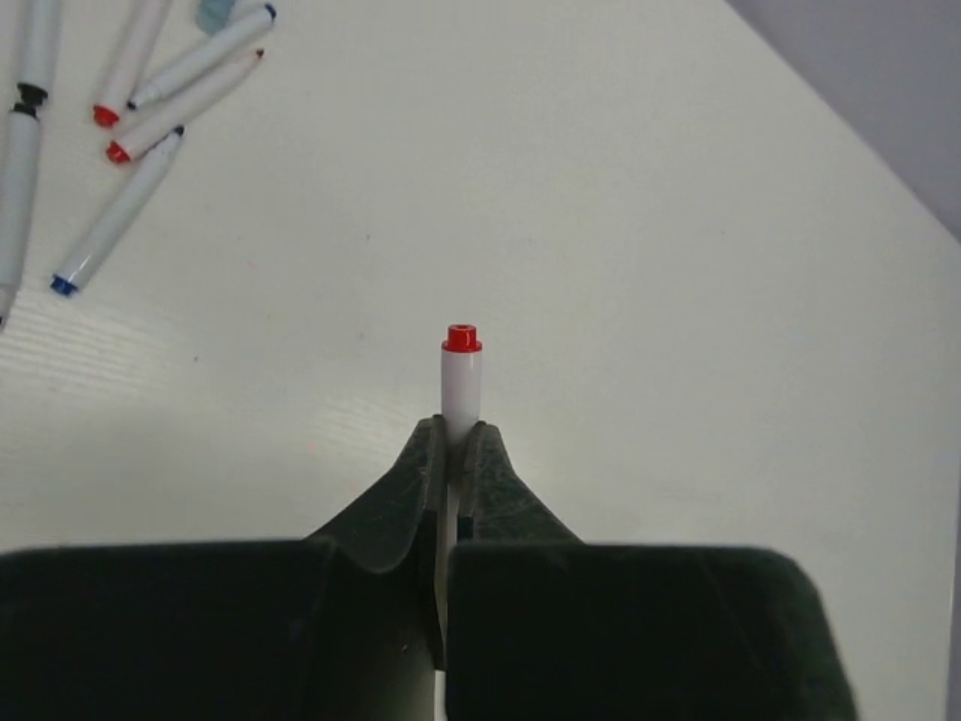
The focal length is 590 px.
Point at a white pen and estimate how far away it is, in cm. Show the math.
Position in the image: (98, 244)
Edge pixels: (60, 292), (182, 133)
Size in the image = √((182 - 60)² + (292 - 133)²) = 200 px
Physical size ≈ 8.5 cm
Depth = focal length × physical size / size in the image = 590 × 8.5 / 200 = 25.1 cm
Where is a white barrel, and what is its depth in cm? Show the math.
Position in the image: (18, 171)
Edge pixels: (3, 326), (25, 105)
Size in the image = √((25 - 3)² + (326 - 105)²) = 222 px
Physical size ≈ 8.7 cm
Depth = focal length × physical size / size in the image = 590 × 8.7 / 222 = 23.1 cm
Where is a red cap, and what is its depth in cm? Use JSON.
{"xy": [461, 337], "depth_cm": 13.6}
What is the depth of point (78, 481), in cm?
23.1
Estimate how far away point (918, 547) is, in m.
0.583
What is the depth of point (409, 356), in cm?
30.9
